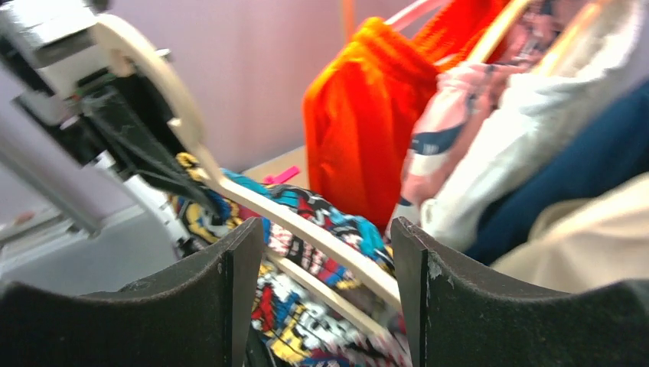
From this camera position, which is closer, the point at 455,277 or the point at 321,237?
the point at 455,277

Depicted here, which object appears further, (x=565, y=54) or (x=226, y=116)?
(x=226, y=116)

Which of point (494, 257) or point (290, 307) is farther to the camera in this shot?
point (494, 257)

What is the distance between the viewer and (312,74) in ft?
2.79

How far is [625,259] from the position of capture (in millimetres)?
222

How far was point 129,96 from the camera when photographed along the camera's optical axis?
0.24m

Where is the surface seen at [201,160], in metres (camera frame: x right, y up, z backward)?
(-0.085, 0.019, -0.219)

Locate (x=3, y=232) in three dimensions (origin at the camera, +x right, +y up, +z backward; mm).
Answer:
(-882, -116, -886)

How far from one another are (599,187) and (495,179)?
0.07 metres

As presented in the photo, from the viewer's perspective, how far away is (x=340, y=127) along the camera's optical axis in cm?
39.5

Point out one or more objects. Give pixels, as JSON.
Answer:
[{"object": "hanger", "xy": [305, 229]}]

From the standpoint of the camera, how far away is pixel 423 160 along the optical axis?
315 mm

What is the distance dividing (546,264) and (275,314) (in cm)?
20.1

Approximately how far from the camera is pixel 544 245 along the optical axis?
235 mm

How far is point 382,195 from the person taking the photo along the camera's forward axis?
0.55 metres

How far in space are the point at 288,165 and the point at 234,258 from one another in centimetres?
79.8

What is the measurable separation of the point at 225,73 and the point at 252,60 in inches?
2.73

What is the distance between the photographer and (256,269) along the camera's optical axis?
0.428 ft
